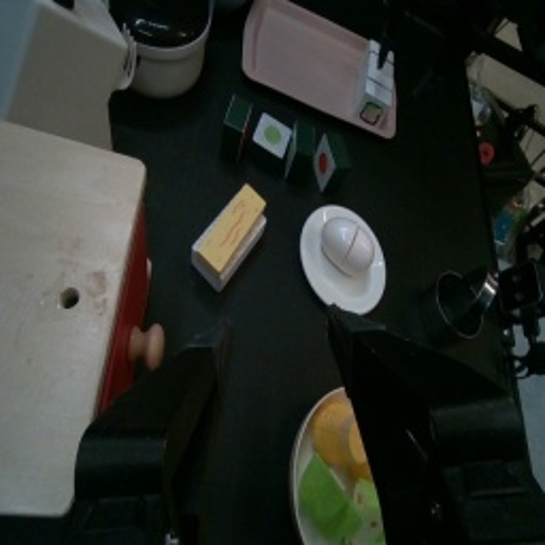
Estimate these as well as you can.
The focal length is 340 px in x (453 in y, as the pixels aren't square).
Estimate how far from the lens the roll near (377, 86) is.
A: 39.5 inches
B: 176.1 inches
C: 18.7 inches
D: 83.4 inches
C
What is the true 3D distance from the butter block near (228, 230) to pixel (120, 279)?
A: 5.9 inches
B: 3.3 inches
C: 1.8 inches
A
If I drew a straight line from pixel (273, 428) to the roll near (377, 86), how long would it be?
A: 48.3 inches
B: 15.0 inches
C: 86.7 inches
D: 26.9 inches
B
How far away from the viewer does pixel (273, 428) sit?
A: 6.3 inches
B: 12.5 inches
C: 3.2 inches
B
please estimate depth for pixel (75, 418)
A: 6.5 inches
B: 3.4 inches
A
